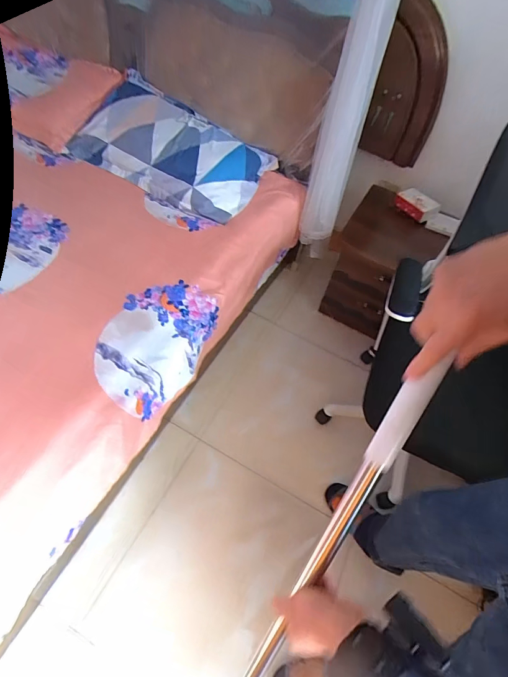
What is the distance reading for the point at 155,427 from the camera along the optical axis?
3.184ft

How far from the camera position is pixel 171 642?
0.934m

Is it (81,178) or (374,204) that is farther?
(374,204)

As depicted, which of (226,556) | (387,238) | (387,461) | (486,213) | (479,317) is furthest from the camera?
(387,238)

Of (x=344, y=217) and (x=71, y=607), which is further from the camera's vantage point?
(x=344, y=217)

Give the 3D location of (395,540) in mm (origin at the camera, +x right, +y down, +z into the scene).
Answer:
(343, 488, 850)

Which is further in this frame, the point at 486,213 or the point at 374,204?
the point at 374,204

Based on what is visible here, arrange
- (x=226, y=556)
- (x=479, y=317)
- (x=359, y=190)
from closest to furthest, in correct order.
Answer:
(x=479, y=317) → (x=226, y=556) → (x=359, y=190)

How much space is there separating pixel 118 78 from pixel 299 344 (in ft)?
4.015

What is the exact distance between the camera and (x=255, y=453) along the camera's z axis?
1.285 meters

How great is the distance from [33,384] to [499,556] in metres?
0.931

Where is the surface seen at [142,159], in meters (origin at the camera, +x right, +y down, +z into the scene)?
(-0.379, -0.607, 1.196)

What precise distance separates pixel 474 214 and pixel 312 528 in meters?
1.056

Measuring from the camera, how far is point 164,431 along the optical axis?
123.4 cm

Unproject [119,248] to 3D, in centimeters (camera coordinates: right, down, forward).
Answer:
(-41.9, -28.2, 109.8)

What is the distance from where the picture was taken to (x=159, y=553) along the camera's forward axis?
1069 mm

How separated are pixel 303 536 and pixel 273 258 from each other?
95.1 centimetres

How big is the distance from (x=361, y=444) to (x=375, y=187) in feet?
3.412

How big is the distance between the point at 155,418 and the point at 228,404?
0.456 m

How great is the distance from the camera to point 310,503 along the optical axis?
118.0 cm

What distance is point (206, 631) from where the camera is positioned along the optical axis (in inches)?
38.22

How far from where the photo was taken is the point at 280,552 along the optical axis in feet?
3.670

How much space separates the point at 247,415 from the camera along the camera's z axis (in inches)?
53.79
